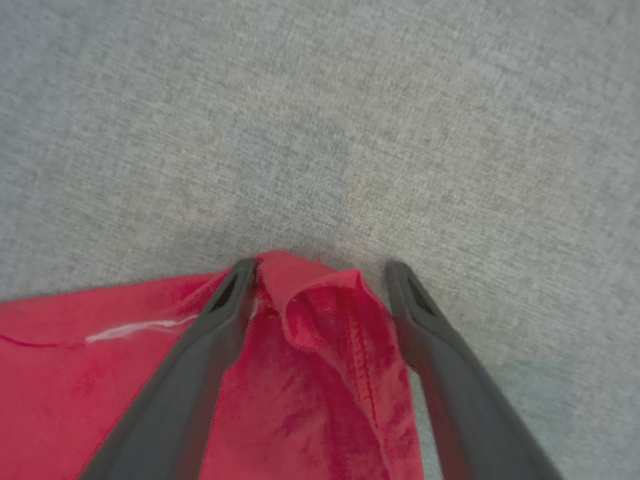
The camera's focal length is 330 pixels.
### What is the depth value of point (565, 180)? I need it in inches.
3.9 inches

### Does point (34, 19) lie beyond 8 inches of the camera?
no

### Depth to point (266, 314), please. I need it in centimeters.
9.9 centimeters

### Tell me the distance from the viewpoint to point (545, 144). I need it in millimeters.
98 millimeters

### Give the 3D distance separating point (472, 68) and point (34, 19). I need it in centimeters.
13.2 centimeters

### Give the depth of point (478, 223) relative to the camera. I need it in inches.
3.9 inches

